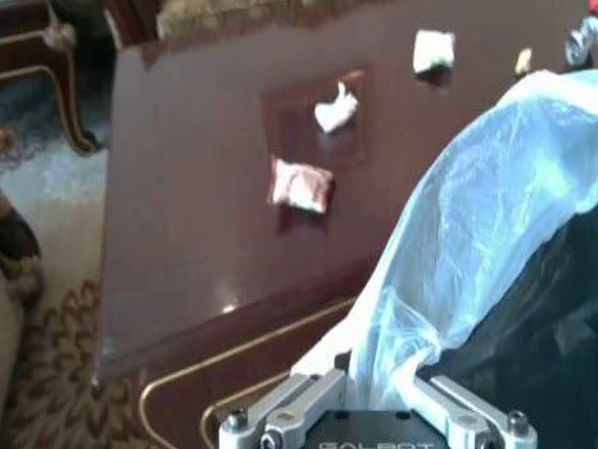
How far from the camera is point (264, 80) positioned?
1022 millimetres

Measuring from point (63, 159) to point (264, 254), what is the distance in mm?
1537

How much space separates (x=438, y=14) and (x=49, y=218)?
58.43 inches

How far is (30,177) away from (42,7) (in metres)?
0.550

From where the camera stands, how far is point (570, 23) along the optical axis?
3.442 feet

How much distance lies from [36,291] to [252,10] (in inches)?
39.58

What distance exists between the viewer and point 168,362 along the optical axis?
2.236 ft

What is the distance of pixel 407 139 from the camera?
81.9cm

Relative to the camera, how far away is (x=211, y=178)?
810mm

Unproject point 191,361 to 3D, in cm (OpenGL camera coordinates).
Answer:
(-17.1, -16.5, -69.5)

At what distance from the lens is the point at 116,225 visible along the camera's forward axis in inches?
29.76

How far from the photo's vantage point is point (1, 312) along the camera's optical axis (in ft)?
3.903

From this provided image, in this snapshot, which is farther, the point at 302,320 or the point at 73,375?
the point at 73,375

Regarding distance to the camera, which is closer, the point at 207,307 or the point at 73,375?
the point at 207,307

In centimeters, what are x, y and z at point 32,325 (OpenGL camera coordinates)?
(-81.5, -23.3, -137.4)

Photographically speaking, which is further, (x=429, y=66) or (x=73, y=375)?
(x=73, y=375)

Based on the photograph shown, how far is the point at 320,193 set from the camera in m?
0.720

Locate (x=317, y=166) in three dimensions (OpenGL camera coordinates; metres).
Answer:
(0.037, 0.084, -0.795)

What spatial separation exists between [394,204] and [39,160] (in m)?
1.740

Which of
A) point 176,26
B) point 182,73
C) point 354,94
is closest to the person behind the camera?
point 354,94

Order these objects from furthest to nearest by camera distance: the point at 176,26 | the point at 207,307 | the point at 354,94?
the point at 176,26 > the point at 354,94 > the point at 207,307

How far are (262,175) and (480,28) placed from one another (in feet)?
2.304

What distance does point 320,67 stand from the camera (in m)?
1.036
